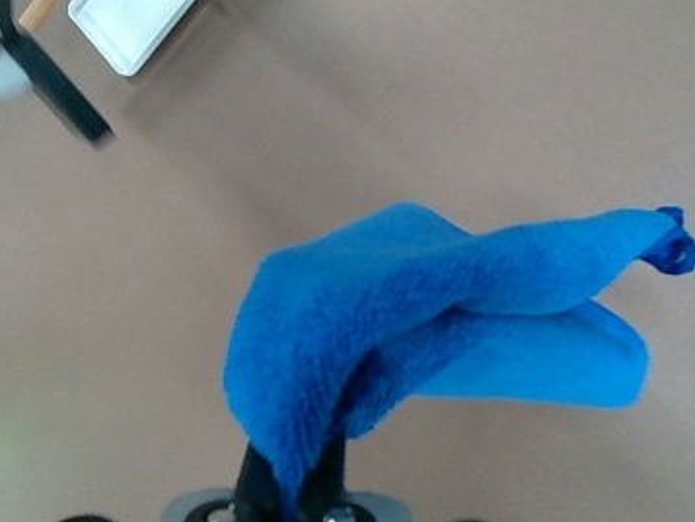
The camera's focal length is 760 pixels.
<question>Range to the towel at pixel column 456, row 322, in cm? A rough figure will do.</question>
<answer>about 16 cm</answer>
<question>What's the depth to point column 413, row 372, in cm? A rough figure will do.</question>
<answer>about 15 cm</answer>
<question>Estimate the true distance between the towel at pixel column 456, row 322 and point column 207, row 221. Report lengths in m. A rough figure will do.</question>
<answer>about 0.47 m</answer>
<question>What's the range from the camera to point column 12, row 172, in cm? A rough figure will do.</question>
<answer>about 70 cm</answer>
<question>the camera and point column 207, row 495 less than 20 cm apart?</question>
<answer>yes</answer>
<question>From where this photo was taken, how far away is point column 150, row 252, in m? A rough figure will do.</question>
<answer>about 0.63 m</answer>
